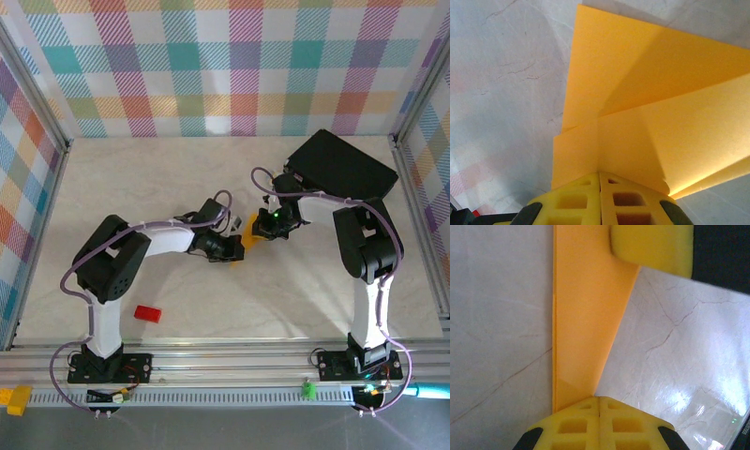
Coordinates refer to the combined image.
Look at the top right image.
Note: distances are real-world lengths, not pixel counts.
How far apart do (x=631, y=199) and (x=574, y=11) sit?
7.5 cm

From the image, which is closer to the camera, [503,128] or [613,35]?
[613,35]

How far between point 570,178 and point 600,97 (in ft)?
0.178

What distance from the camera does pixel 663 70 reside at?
0.197 ft

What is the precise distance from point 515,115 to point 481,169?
6.02 inches

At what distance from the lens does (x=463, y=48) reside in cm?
13.8

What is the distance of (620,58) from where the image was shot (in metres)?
0.068

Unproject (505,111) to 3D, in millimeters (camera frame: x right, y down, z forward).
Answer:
(-67, -1, 132)

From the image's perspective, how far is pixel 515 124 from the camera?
0.130 meters

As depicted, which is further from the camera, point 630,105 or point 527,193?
point 527,193

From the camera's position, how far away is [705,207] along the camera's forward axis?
0.065 metres

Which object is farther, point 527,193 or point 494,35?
point 527,193

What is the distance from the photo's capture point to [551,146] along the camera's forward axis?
111mm

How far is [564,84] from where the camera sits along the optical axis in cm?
8.6

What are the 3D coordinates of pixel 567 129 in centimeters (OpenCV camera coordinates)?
(-1.6, 0.9, 9.6)

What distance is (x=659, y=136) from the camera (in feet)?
0.222

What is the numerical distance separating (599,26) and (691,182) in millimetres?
65
